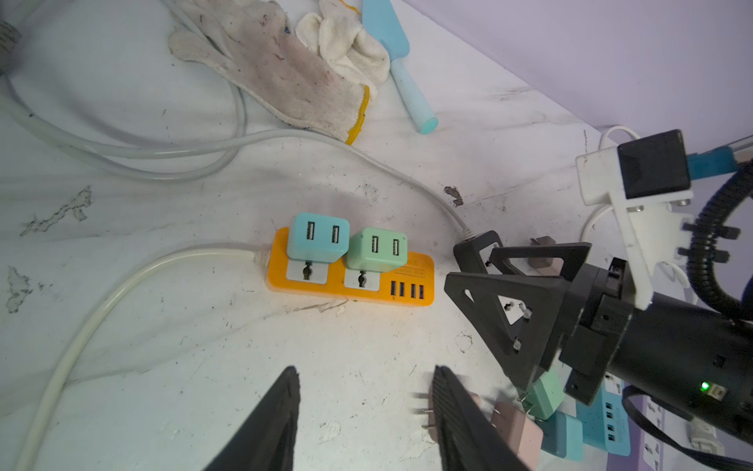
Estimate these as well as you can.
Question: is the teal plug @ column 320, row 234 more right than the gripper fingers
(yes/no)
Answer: no

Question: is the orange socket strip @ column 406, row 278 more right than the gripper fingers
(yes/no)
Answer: yes

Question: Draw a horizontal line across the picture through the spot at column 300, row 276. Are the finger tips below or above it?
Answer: In the picture, the finger tips are below the spot at column 300, row 276.

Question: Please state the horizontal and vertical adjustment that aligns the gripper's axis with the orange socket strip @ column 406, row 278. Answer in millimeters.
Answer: It's 37 mm to the right and 67 mm down.

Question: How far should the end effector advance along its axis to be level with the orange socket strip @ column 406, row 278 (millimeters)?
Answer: That'd be 150 mm.

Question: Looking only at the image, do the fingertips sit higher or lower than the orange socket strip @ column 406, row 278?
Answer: The fingertips are lower in the image.

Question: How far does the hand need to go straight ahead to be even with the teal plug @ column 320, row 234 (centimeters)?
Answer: I'd say 10.6 cm.

